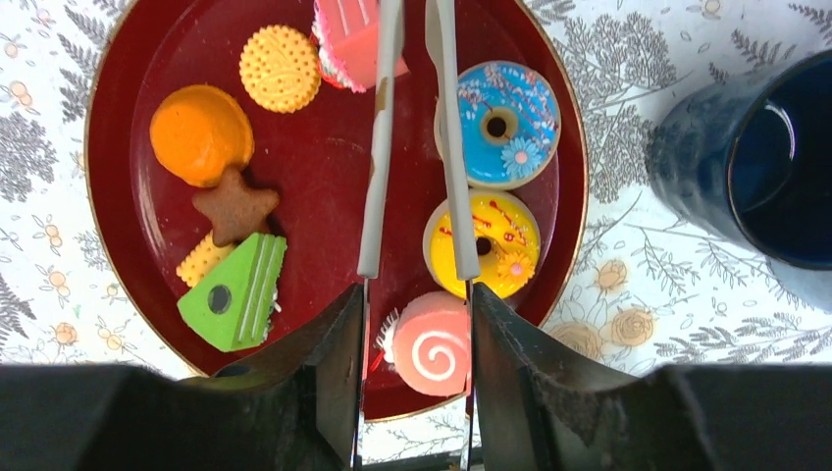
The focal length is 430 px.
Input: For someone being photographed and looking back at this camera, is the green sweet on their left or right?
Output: right
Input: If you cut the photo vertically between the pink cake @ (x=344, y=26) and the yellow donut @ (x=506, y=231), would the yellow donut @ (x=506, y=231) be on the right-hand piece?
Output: yes
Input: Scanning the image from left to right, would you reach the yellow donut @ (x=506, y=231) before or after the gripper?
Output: after
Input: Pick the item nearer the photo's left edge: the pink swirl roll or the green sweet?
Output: the green sweet
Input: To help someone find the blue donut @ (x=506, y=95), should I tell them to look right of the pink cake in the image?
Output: yes
